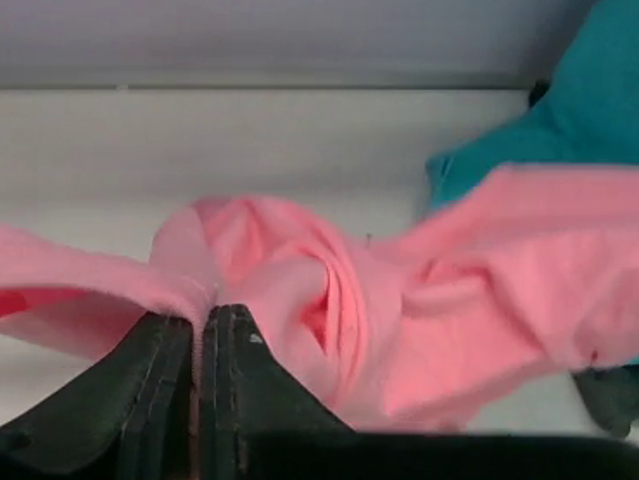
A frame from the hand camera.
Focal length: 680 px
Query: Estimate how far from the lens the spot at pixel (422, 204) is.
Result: 28.5 inches
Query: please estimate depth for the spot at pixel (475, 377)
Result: 10.8 inches
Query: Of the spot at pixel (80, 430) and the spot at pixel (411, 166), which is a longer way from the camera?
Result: The spot at pixel (411, 166)
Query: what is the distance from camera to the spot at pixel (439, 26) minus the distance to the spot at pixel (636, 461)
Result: 27.3 inches
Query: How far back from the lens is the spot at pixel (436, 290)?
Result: 10.6 inches
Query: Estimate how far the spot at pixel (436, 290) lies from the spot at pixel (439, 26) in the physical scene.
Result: 20.7 inches
